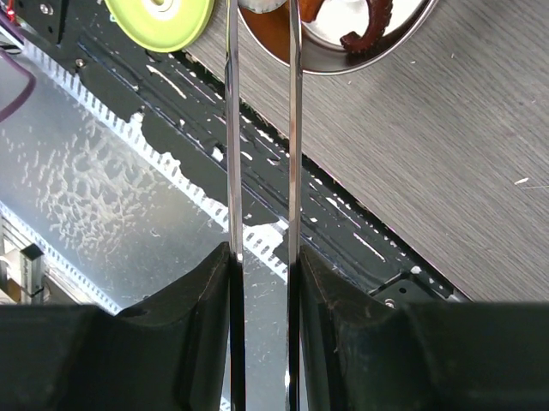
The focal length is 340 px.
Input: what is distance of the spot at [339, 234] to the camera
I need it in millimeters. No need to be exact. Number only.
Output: 318
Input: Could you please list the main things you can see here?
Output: Round green object, metal bowl, reddish-brown item, wood-grain surface, black rail, metal panel
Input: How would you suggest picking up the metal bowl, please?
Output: Grip its rim gently and keep it level
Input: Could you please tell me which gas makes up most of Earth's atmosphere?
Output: Nitrogen
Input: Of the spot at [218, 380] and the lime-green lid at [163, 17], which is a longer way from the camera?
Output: lime-green lid at [163, 17]
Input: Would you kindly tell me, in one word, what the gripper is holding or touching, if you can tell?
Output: Unclear
